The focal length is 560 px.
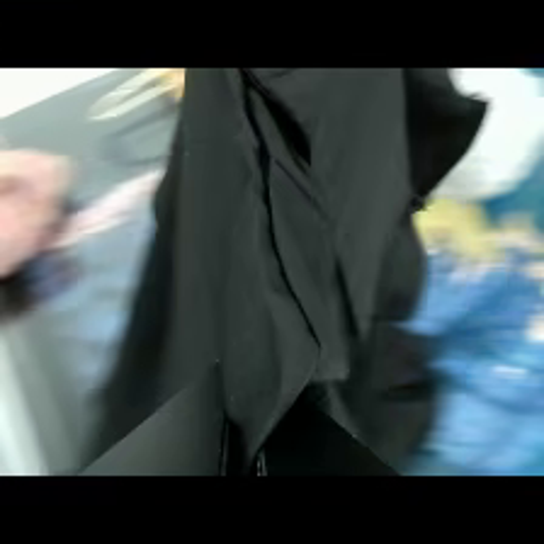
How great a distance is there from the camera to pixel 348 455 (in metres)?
0.148
